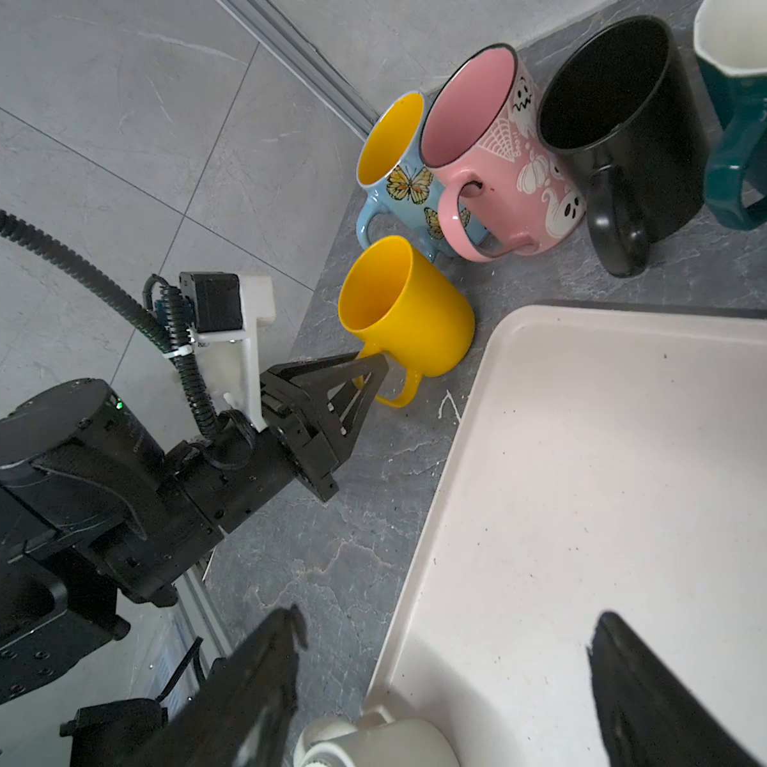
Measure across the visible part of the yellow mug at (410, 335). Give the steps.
Actual span ~ 11.6 cm
Endpoints: (354, 264), (441, 374)
Span in pixels = sqrt((441 - 354)**2 + (374 - 264)**2) = 140 px
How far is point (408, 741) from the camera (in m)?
0.269
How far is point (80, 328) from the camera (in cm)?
54.2
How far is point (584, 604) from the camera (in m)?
0.254
